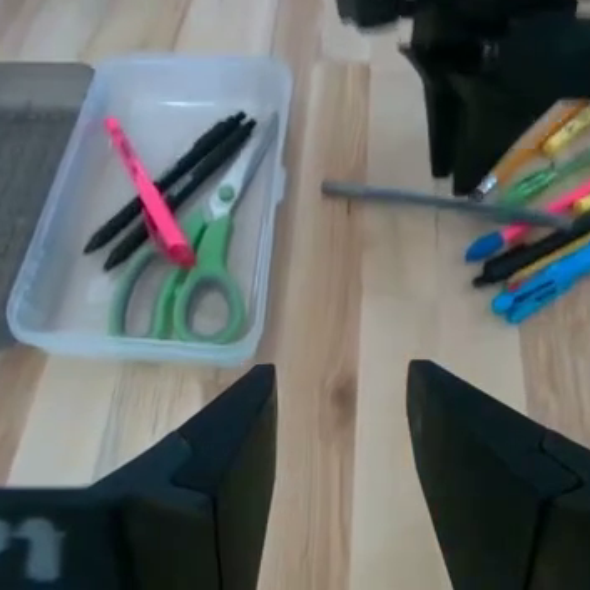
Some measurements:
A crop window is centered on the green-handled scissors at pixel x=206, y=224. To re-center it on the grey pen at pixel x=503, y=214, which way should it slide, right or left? Right
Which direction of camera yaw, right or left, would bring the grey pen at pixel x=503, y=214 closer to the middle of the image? Right
